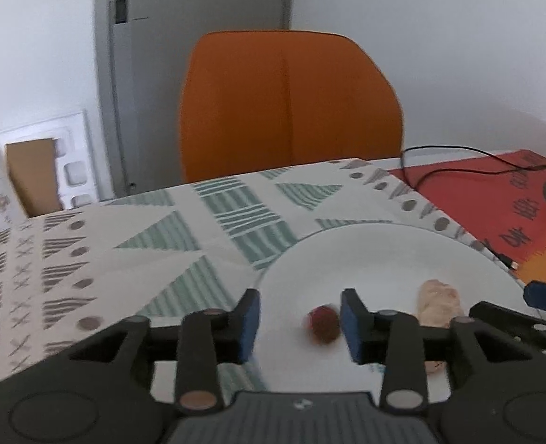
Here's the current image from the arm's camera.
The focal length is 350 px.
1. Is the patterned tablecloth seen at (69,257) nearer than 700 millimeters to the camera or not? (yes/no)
Yes.
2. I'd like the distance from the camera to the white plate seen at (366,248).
278 millimeters.
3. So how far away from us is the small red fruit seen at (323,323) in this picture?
218 millimeters.
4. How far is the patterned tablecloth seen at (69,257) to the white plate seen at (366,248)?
268 millimeters.
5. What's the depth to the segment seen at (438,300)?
239 millimeters.
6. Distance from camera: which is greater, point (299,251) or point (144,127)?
Point (144,127).
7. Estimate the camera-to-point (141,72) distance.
1339 millimeters.
